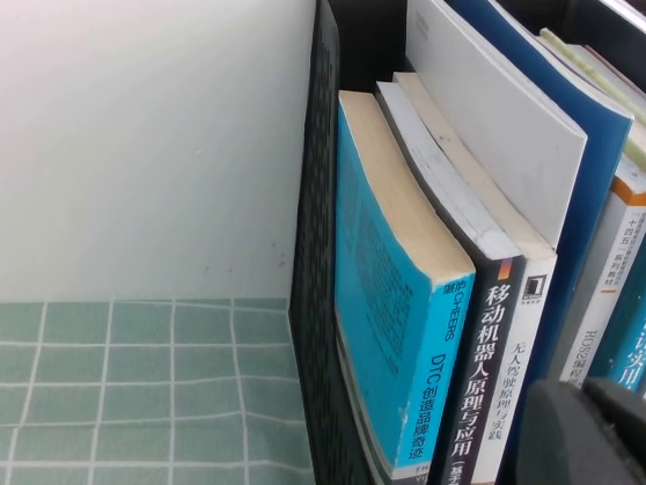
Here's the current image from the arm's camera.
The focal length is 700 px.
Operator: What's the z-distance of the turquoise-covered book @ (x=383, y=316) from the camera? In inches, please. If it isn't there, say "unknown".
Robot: Roughly 12.6 in
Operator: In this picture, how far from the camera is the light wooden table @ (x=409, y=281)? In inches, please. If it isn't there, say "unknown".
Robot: unknown
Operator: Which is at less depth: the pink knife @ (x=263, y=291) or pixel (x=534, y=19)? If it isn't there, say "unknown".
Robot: unknown
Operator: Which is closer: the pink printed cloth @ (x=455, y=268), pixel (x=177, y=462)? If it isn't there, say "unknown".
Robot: unknown
